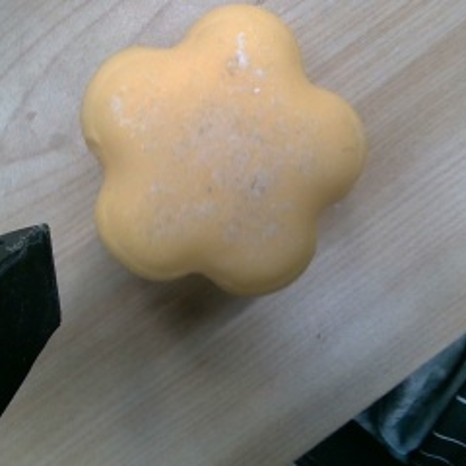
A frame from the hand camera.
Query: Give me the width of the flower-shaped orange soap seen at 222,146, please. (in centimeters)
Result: around 6.0cm
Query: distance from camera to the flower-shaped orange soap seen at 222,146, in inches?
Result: around 3.4in
